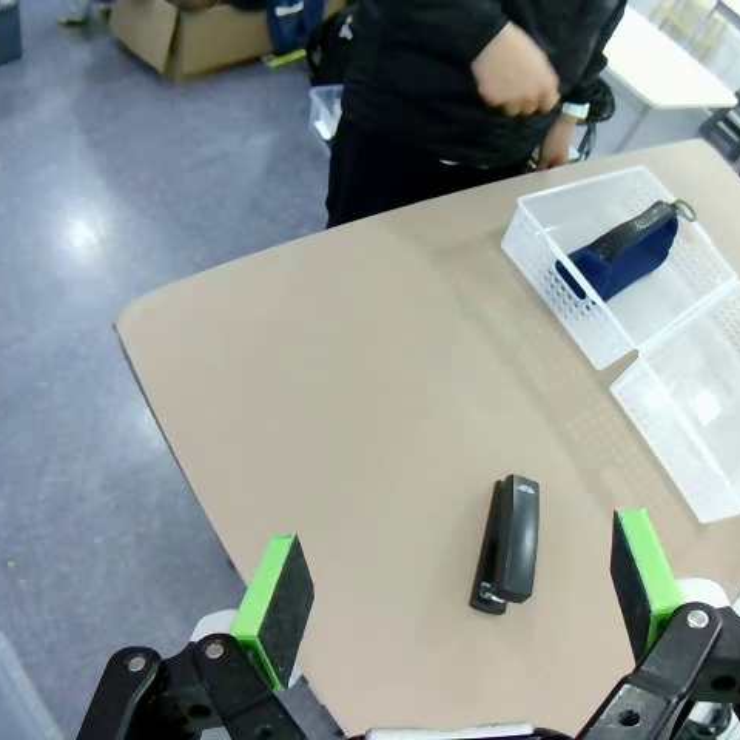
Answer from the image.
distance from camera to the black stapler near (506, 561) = 42.3 centimeters
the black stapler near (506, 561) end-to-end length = 12.1 centimeters
